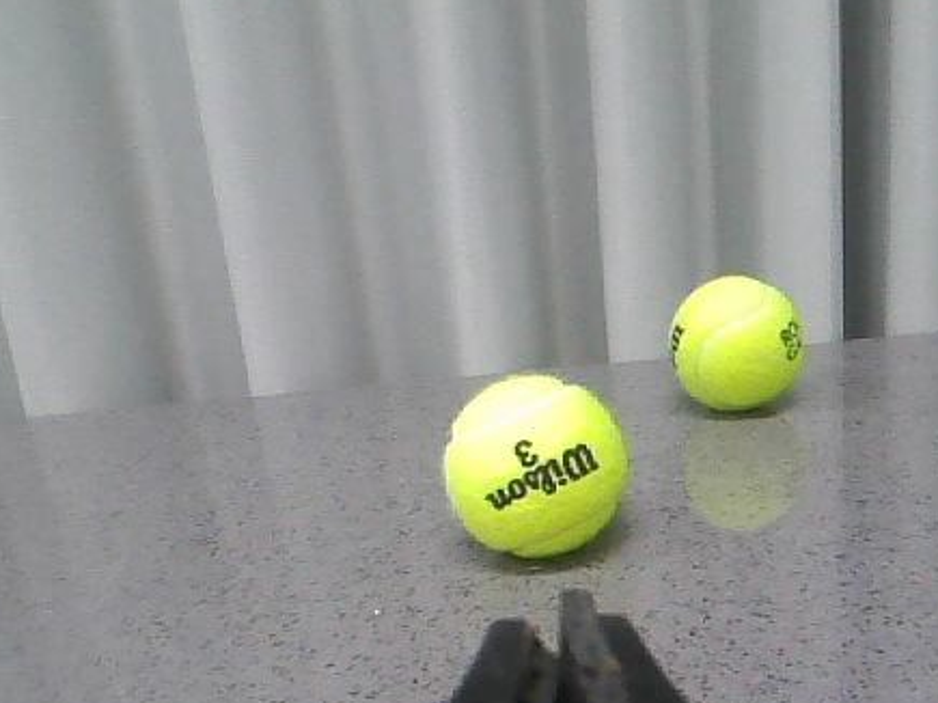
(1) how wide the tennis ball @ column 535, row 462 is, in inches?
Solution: About 2.6 inches
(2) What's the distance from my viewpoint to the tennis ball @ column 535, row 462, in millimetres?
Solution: About 367 millimetres
